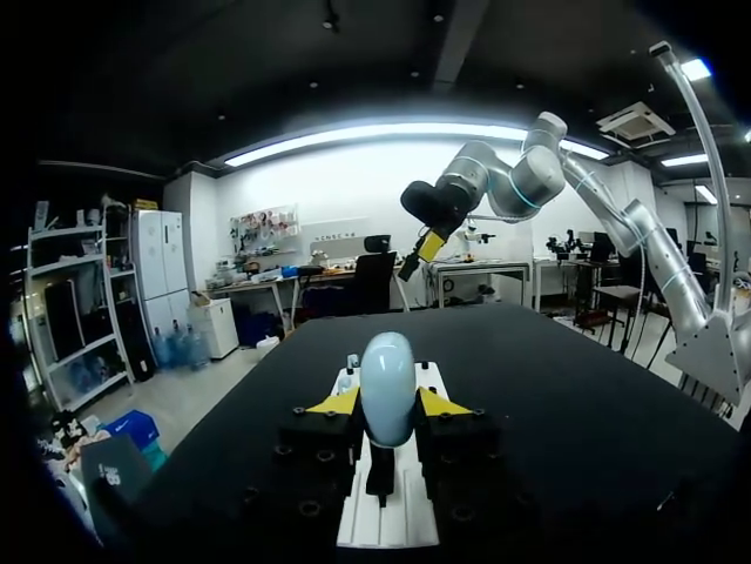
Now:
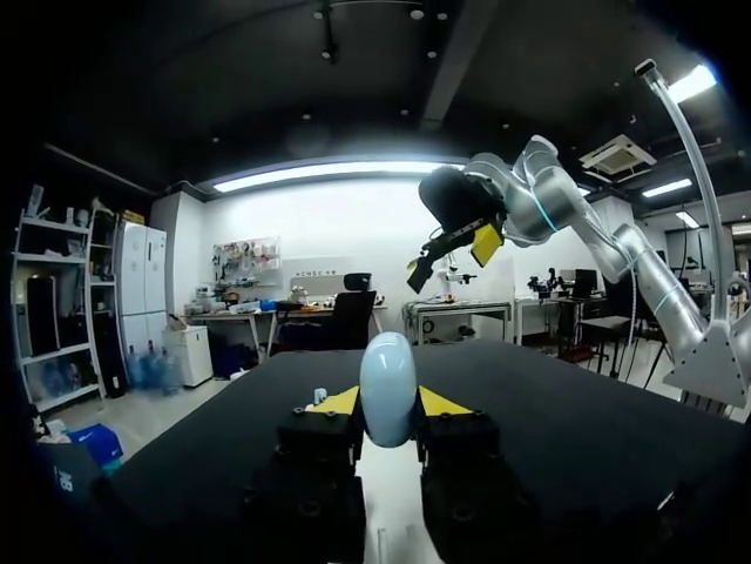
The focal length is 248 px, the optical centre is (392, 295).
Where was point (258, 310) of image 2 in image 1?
[280, 278]
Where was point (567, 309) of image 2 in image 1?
[585, 272]
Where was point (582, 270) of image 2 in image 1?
[601, 234]
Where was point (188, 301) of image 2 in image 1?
[209, 276]
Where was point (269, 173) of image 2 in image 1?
[281, 143]
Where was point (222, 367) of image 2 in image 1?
[247, 336]
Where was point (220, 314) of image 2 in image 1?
[242, 285]
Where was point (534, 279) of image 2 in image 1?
[552, 239]
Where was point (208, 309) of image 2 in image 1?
[230, 281]
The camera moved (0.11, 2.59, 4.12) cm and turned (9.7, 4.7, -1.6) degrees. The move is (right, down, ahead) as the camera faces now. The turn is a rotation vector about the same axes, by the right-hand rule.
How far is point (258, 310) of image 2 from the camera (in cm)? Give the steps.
Same point in image 1: (280, 278)
Lens distortion: too large to triangulate
Depth ~ 251.0 cm
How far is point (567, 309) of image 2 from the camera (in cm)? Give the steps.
Same point in image 1: (585, 272)
Lens distortion: too large to triangulate
Depth ~ 278.3 cm
